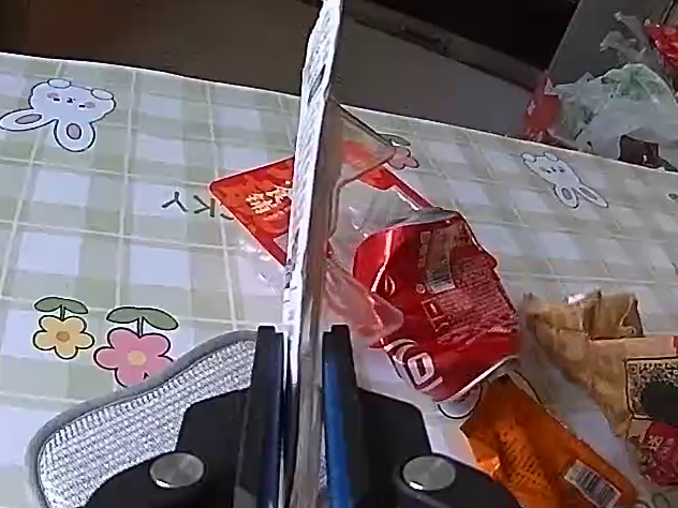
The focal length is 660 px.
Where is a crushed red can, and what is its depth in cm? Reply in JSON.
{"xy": [460, 333], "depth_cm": 33.8}
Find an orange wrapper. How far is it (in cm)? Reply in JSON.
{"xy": [526, 450], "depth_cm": 32.4}
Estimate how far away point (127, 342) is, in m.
0.327
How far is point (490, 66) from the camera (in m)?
2.264
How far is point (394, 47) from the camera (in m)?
2.202
